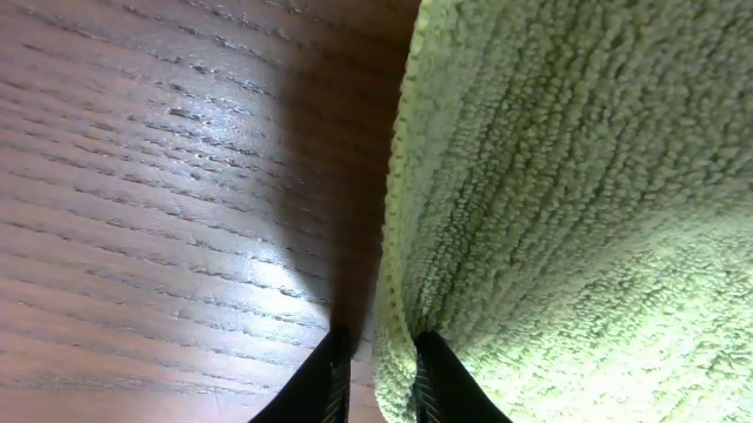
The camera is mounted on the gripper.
(1) Shift needed to aim at the lime-green cloth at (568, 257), excluding any forward motion (inches)?
Solution: 1.6 inches to the right and 1.1 inches up
